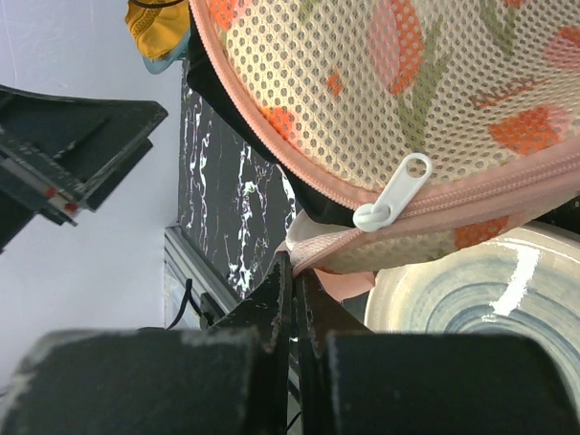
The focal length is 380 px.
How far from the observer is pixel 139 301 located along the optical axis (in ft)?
2.545

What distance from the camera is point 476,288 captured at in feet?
0.689

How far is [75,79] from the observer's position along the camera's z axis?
55.8cm

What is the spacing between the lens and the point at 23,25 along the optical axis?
506 millimetres

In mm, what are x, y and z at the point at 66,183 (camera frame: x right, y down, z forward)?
(-125, -19, 211)

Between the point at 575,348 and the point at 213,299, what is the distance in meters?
0.465

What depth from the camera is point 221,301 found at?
541 mm

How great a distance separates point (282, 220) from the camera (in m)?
0.388

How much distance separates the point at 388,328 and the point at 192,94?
43.9 centimetres

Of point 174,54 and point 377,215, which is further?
point 174,54

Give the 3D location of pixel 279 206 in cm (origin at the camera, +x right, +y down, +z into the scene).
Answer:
(-1.0, -1.2, 39.0)

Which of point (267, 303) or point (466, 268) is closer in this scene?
point (267, 303)

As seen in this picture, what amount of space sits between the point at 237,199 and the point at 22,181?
0.263m

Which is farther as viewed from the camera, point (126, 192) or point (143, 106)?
point (126, 192)

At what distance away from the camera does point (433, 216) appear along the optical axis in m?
0.111

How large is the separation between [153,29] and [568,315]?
454mm

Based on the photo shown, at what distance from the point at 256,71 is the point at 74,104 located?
162 mm

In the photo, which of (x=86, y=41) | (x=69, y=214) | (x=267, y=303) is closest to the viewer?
(x=267, y=303)

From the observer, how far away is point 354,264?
0.133 metres

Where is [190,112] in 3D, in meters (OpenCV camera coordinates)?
(-0.149, -0.158, 0.567)

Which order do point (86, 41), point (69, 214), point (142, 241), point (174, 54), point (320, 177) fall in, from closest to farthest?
point (320, 177), point (69, 214), point (174, 54), point (86, 41), point (142, 241)

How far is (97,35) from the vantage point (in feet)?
1.808

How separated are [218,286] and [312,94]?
0.470m
